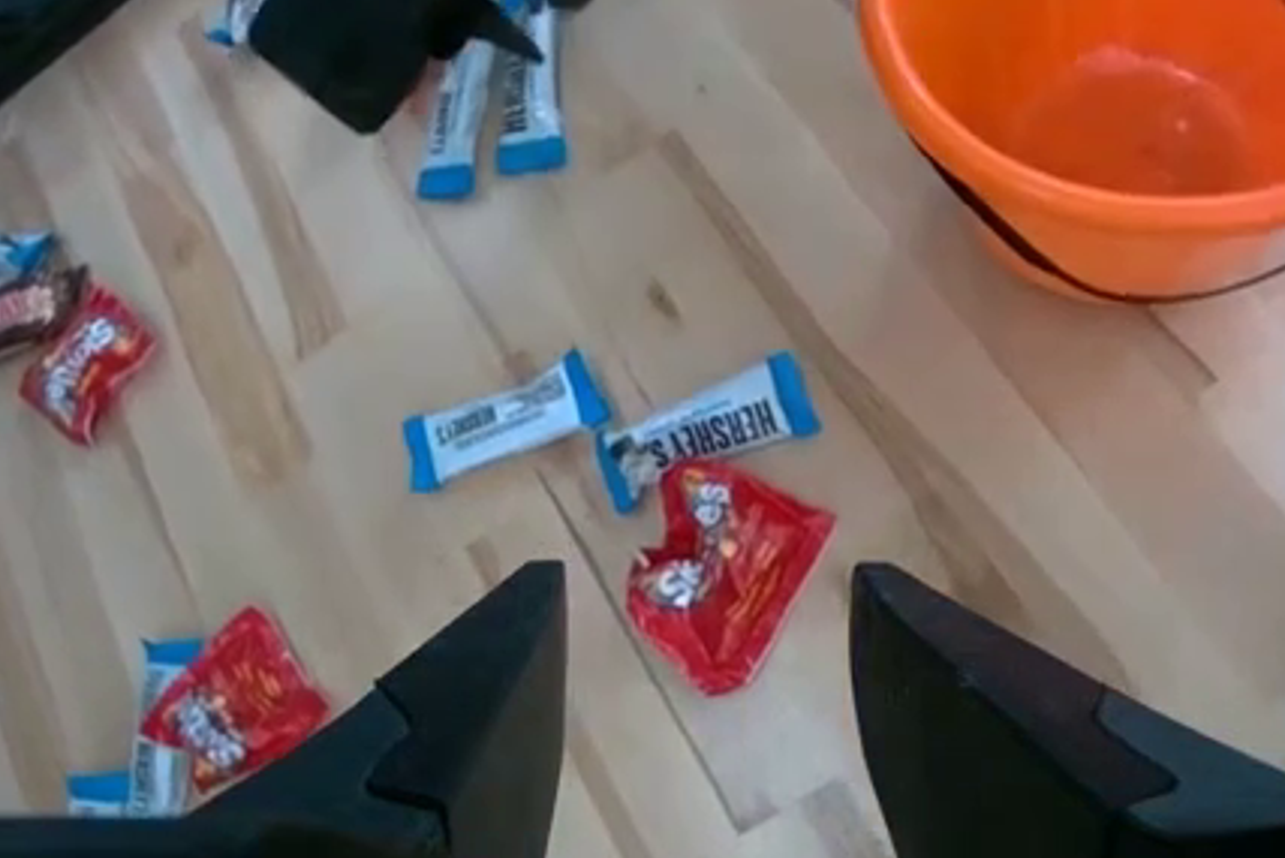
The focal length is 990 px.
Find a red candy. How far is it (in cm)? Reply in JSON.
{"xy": [79, 371], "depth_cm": 48.8}
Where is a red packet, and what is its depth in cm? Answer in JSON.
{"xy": [720, 579], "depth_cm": 36.6}
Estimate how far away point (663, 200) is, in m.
0.43
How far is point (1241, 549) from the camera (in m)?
0.33
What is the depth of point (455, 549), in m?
0.42
